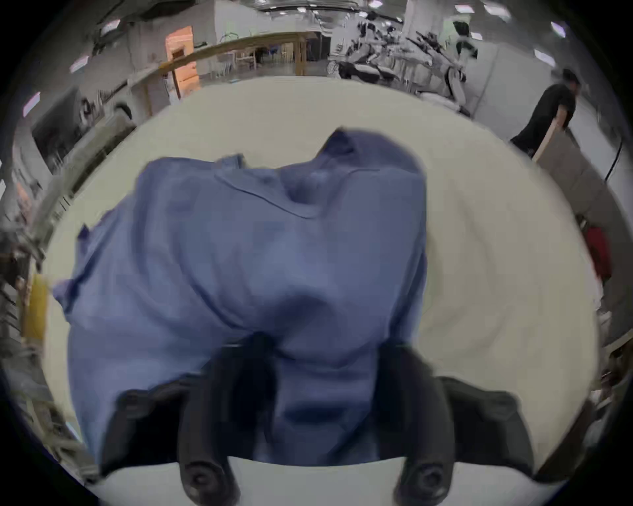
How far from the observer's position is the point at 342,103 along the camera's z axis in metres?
0.274

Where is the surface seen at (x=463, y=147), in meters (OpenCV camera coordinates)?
(0.277, -0.201, 0.246)

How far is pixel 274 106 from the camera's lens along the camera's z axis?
25.4cm

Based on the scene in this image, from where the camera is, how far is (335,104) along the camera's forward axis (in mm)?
267

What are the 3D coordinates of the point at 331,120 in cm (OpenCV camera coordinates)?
(2.1, -19.1, 22.5)

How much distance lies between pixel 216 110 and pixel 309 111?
0.625 ft

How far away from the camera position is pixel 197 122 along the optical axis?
0.772 ft

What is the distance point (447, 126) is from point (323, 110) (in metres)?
0.304

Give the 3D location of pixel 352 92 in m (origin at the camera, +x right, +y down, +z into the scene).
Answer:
(0.085, -0.383, 0.332)

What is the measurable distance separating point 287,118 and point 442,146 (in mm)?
244

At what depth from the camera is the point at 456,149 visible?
0.233 meters

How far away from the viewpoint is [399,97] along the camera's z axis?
0.368m

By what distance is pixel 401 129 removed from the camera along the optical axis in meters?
0.233

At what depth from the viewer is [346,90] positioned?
0.335 m

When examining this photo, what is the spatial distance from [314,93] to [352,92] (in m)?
0.102

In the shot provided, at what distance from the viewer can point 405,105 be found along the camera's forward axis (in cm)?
32.5
